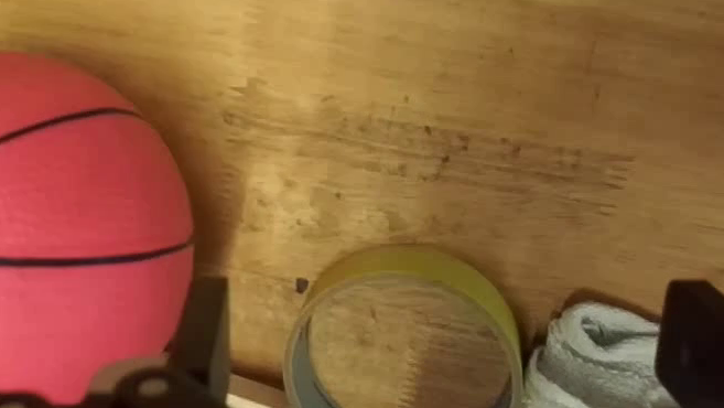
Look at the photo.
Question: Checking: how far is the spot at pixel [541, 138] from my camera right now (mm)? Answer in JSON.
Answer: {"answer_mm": 263}

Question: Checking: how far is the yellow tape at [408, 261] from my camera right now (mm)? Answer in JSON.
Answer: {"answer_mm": 270}

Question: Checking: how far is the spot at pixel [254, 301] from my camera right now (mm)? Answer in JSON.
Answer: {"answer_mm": 301}

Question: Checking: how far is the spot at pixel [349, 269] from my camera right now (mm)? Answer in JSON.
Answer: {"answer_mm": 275}

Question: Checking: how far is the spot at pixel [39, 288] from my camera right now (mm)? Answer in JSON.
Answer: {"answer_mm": 209}

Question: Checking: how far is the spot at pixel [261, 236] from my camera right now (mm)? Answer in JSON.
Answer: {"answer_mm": 292}

